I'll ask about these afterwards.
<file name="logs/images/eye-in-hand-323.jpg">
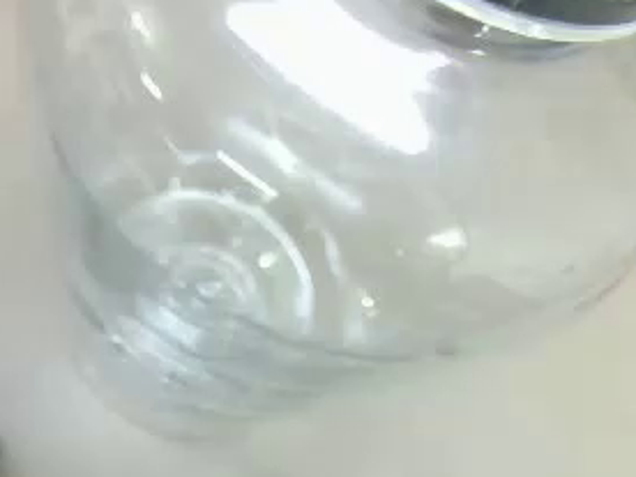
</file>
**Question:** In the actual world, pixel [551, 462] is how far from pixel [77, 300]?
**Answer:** Roughly 166 millimetres.

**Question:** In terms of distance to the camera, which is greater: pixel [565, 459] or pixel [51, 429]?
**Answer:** Pixel [565, 459], it's more distant.

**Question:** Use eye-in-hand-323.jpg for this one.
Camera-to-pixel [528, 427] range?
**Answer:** That's 274 millimetres.

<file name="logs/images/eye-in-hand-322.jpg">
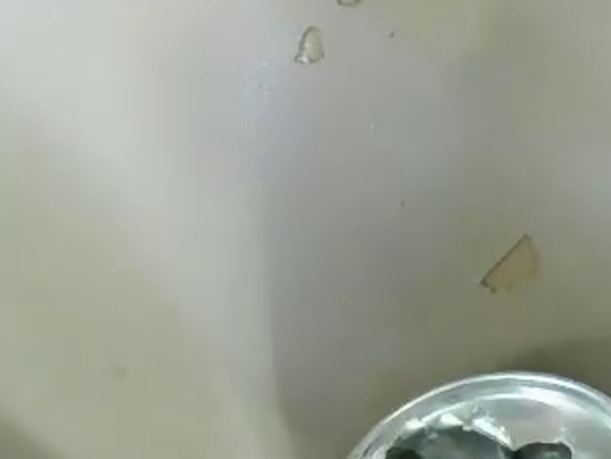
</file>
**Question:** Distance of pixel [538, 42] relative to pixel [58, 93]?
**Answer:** Around 86 millimetres.

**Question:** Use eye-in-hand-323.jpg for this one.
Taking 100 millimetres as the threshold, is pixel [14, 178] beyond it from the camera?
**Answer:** Yep.

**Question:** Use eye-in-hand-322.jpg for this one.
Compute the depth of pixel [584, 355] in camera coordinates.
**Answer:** 128 millimetres.

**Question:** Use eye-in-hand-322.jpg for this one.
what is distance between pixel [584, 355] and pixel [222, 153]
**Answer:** Best guess: 77 millimetres.

